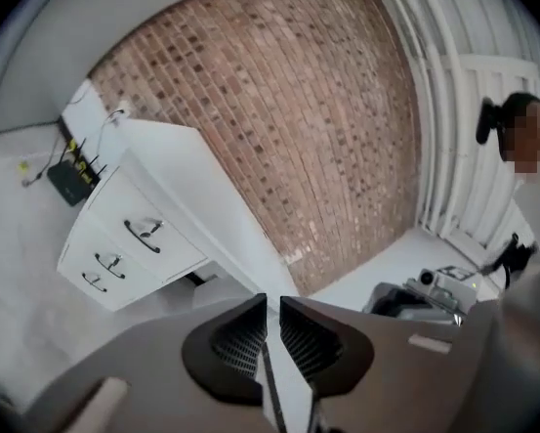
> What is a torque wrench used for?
It is used to tighten a nut or bolt to a set torque.
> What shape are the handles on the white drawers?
Curved, like shallow arches
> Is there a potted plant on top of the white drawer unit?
No, there is no potted plant there.
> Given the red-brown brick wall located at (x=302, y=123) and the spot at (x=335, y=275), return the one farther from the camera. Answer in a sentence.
Checking the red-brown brick wall located at (x=302, y=123) against the spot at (x=335, y=275), the farther from the camera turns out to be the spot at (x=335, y=275).
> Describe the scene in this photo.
A wide, tilted view from a gripper shows its two black fingers in front of a room with a brick-patterned wall. On the left are white drawers with dark handles and a dark box with several antennas. On the right, part of a person is at the edge, near some silver and black equipment and a white panelled structure.
